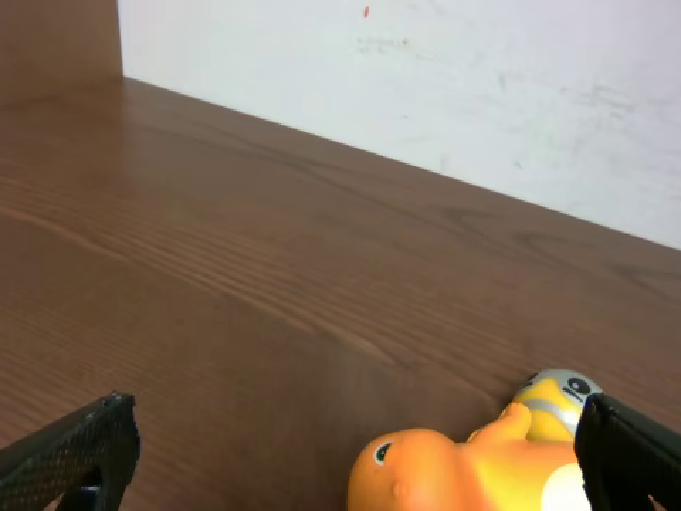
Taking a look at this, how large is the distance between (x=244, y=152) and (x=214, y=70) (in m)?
0.176

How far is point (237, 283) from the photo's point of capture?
0.378 m

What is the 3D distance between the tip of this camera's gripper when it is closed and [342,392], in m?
0.219

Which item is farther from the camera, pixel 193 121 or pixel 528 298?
pixel 193 121

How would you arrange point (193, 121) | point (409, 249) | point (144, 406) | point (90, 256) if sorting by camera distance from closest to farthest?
point (144, 406) → point (90, 256) → point (409, 249) → point (193, 121)

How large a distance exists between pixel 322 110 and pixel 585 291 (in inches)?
15.81

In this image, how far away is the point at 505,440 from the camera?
23.0cm

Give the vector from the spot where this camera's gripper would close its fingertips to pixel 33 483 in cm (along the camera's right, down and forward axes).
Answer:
(-4.8, 0.1, -2.4)

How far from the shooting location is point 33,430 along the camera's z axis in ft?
0.824

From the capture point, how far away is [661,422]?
332 millimetres

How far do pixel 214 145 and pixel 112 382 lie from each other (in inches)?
14.22

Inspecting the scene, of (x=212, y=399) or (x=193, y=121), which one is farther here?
(x=193, y=121)

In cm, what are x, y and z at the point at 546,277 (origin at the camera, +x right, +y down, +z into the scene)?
(20.9, 2.2, 46.2)

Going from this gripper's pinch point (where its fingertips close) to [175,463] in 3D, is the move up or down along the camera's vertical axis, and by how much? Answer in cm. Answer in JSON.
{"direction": "down", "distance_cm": 7.8}

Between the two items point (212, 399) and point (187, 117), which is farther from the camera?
point (187, 117)

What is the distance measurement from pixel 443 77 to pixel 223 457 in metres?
0.487

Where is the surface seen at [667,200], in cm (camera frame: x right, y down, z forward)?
(39.2, -6.5, 53.9)

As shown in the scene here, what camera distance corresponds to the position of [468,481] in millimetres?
202

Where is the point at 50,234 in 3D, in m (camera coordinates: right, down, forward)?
(-0.241, -0.017, 0.386)

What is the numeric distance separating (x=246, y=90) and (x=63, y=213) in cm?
33.7

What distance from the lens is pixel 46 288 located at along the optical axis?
0.336m

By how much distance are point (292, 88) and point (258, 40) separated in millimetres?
75

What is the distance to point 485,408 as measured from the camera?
31.5cm

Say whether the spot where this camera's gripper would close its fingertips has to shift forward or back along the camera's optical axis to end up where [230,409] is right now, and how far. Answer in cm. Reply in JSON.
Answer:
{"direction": "forward", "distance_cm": 18.6}

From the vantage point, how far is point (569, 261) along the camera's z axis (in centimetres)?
49.3

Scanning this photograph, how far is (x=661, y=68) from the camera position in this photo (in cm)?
47.8

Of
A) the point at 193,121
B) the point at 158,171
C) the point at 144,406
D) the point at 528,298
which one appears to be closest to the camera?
the point at 144,406
